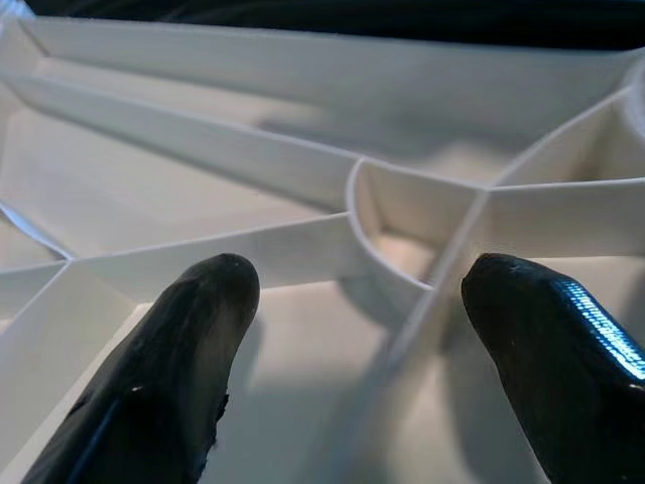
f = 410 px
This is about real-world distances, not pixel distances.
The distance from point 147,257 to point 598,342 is 12 cm.
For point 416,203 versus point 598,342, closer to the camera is point 598,342.
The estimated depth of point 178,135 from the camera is 19 cm.
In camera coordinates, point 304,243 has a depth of 12 cm.
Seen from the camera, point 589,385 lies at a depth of 6 cm.
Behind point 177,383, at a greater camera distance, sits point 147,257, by 7 cm.
